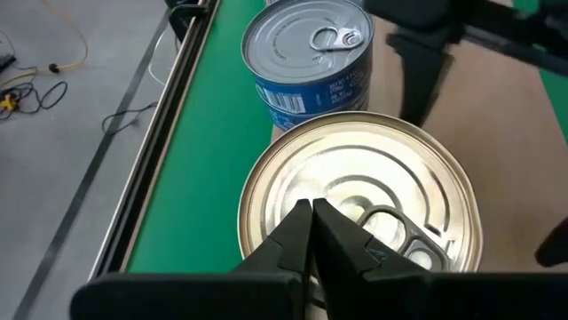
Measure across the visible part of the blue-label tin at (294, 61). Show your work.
True size ≈ 7.5 cm
Opposite edges: (253, 73), (371, 40)
Apparent size = sqrt((371 - 253)^2 + (73 - 40)^2) = 123 px
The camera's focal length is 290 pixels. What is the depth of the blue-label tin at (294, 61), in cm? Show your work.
Distance from the camera = focal length * true size / apparent size = 290 * 7.5 / 123 = 17.7 cm
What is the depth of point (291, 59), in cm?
18.0
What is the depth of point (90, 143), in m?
1.54
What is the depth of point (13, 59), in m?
1.98
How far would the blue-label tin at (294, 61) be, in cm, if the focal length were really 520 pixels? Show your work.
Distance from the camera = focal length * true size / apparent size = 520 * 7.5 / 123 = 31.7 cm
